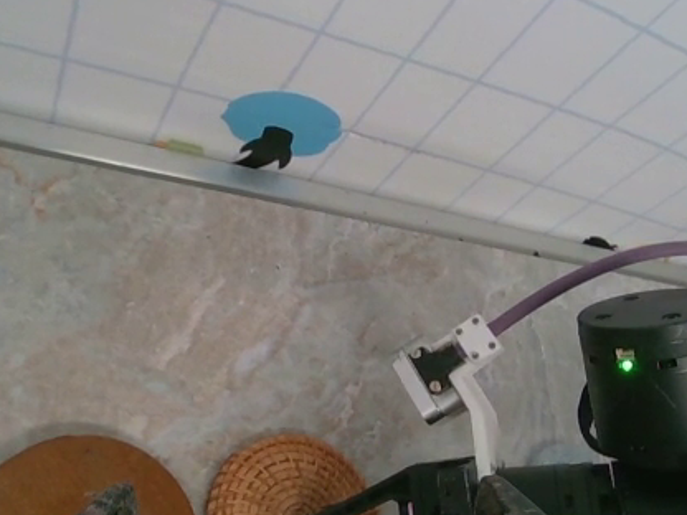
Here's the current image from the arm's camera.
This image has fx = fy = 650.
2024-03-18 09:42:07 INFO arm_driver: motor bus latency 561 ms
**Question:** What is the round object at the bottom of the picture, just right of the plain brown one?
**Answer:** It is a round woven wicker mat or coaster.

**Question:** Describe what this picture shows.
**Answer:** A robot's black and metal parts, with a purple cable, are above a mottled stone-like surface with two round brown items on it, next to a white area with lines and a blue oval shape.

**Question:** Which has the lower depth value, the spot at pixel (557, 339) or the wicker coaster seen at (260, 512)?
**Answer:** Between the spot at pixel (557, 339) and the wicker coaster seen at (260, 512), the one more in the foreground is the wicker coaster seen at (260, 512).

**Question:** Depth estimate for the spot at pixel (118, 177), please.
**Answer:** Measured from the camera, the spot at pixel (118, 177) is 409 mm away.

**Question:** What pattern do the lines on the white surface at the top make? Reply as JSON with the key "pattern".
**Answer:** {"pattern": "grid"}

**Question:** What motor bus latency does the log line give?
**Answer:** The log line gives a motor bus latency of 561 ms.

